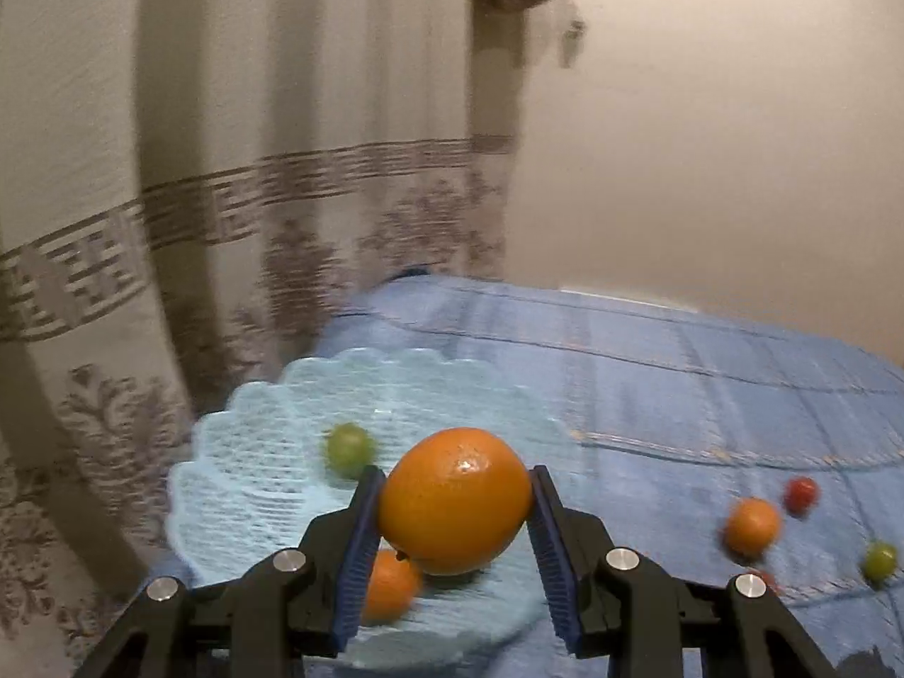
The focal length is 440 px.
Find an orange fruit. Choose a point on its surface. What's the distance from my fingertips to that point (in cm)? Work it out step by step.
Where the fingertips would meet: pixel (452, 483), depth ≈ 13.1 cm
Orange fruit: pixel (455, 501), depth ≈ 9.9 cm
Ahead = object depth - fingertip depth = 9.9 - 13.1 = -3.2 cm
Right of the fingertips ≈ 0.1 cm
Down from the fingertips ≈ -0.4 cm
Total distance = √(ahead² + right² + down²) = √((-3.2)² + 0.1² + (-0.4)²) = 3.2 cm
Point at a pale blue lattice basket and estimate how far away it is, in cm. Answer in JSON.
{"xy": [253, 485], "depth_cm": 24.1}
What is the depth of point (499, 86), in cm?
92.3
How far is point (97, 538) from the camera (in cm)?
21.7
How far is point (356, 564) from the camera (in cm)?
8.1
